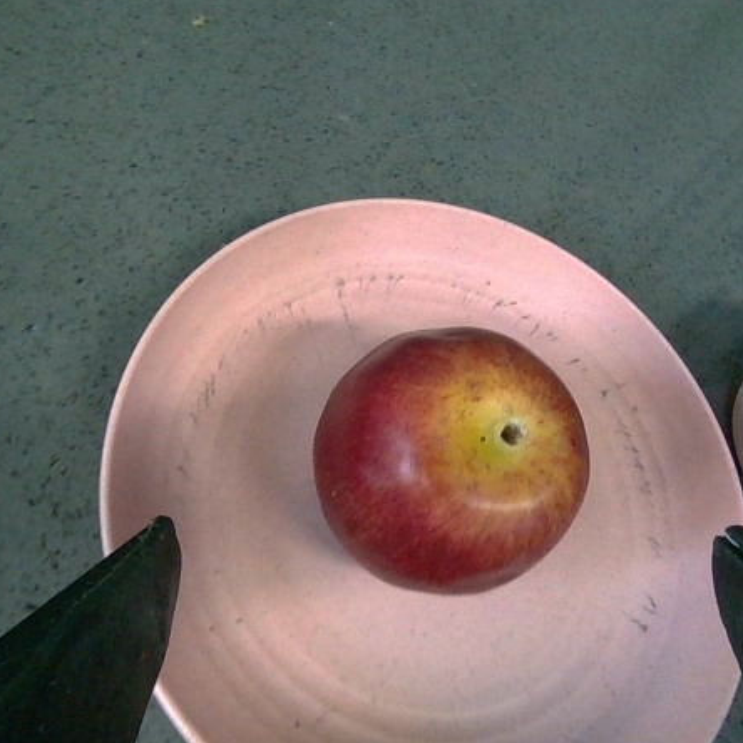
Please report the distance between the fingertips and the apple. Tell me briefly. Straight-line range from the fingertips to the apple: 0.070 m.
